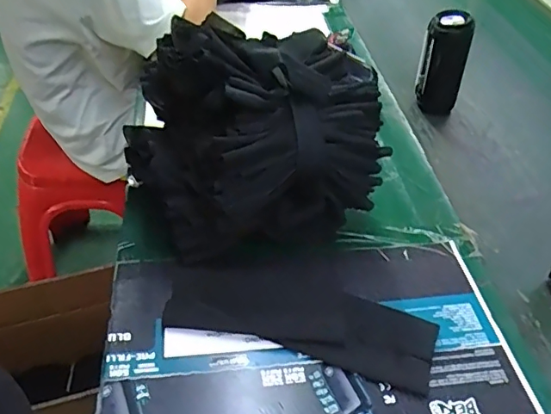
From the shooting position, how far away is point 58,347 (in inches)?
43.75

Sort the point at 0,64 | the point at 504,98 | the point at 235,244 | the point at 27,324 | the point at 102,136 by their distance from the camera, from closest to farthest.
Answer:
the point at 235,244 → the point at 504,98 → the point at 102,136 → the point at 27,324 → the point at 0,64

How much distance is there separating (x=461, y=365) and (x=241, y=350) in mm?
204

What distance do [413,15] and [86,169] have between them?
2.494ft

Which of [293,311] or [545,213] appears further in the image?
[545,213]

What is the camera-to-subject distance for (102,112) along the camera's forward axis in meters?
1.003

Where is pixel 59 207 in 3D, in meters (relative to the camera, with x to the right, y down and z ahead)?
(-0.447, 0.002, 1.070)

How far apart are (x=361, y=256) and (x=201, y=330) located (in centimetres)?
19.2

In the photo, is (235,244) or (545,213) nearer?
(235,244)

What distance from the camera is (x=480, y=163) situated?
2.334ft

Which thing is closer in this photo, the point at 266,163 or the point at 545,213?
the point at 266,163

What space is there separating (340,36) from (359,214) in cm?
25.8

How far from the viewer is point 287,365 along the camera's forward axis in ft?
1.534

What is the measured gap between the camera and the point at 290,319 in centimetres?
49.4

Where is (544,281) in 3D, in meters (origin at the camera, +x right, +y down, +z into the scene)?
(0.295, 0.082, 0.567)

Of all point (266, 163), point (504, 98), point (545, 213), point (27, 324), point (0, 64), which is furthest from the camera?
point (0, 64)

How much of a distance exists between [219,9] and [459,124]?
0.454m

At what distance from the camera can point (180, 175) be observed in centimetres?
51.3

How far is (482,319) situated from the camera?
1.678 feet

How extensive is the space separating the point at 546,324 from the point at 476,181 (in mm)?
220

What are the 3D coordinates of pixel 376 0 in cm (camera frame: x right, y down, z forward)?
(21.9, -44.7, 111.7)

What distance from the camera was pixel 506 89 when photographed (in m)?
0.839

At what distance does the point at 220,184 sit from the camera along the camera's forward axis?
460mm
